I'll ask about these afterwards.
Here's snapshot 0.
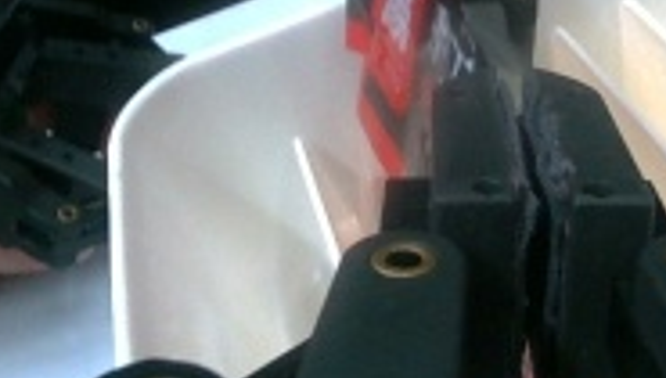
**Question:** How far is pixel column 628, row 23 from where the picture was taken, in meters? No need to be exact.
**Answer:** From where the picture was taken, pixel column 628, row 23 is about 0.21 m away.

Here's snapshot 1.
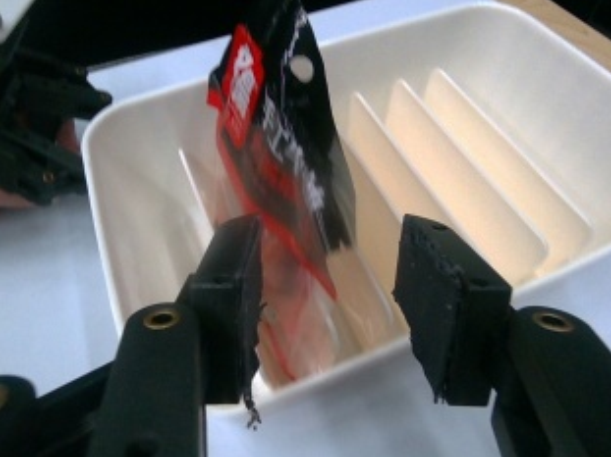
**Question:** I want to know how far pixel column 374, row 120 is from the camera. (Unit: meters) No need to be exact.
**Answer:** From where the picture was taken, pixel column 374, row 120 is about 0.24 m away.

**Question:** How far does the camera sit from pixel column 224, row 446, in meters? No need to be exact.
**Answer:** Pixel column 224, row 446 has a depth from the camera of 0.20 m.

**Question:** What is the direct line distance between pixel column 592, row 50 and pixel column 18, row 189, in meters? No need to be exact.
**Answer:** In the real scene, pixel column 592, row 50 and pixel column 18, row 189 are separated by 0.46 m, point to point.

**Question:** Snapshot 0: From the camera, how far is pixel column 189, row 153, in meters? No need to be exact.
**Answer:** From the look of it, pixel column 189, row 153 is 0.21 m from the camera.

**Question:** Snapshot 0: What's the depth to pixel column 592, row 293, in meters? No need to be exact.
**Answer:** In camera coordinates, pixel column 592, row 293 has a depth of 0.08 m.

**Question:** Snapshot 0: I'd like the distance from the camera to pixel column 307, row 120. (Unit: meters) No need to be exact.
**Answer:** The estimated depth of pixel column 307, row 120 from the camera is 0.22 m.

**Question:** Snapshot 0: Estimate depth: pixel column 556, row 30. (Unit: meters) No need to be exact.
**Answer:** From the lens, pixel column 556, row 30 is about 0.21 m away.

